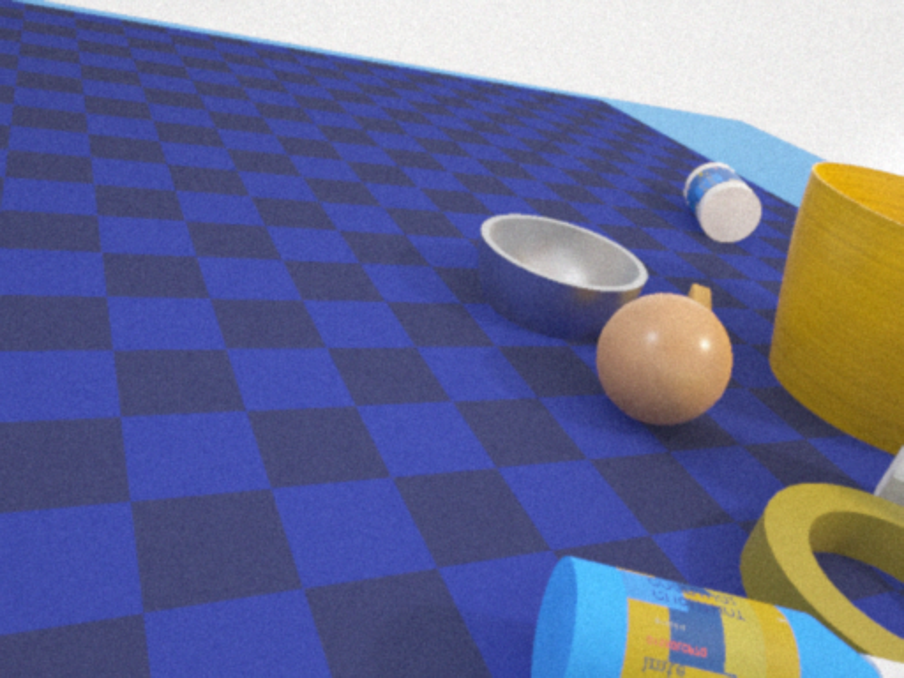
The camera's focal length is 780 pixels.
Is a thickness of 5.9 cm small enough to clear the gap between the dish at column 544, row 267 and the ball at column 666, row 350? No.
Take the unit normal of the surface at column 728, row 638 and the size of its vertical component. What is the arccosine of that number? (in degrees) 19
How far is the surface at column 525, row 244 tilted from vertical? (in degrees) 15
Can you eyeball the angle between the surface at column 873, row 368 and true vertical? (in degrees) 14
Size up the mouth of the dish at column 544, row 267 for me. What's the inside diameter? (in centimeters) 9.7
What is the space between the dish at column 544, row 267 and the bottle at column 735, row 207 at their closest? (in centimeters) 23.2
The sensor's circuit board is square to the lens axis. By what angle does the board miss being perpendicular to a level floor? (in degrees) 28
